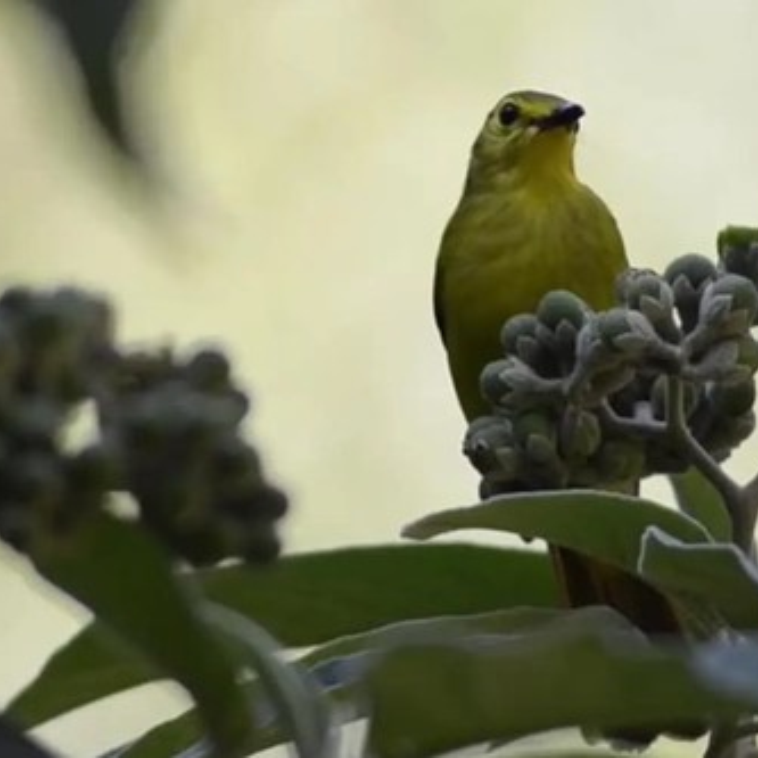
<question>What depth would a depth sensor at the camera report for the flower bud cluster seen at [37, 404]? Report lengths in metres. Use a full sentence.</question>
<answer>The picture puts the flower bud cluster seen at [37, 404] at a depth of 0.938m.</answer>
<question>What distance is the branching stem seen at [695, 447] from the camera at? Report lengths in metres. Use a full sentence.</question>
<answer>In this image, the depth of the branching stem seen at [695, 447] is roughly 1.294m.</answer>
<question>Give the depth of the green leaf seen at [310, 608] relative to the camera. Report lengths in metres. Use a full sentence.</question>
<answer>The camera is separated from the green leaf seen at [310, 608] by 1.239m.</answer>
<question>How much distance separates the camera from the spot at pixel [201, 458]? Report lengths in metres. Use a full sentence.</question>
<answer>The spot at pixel [201, 458] is at a depth of 0.955m.</answer>
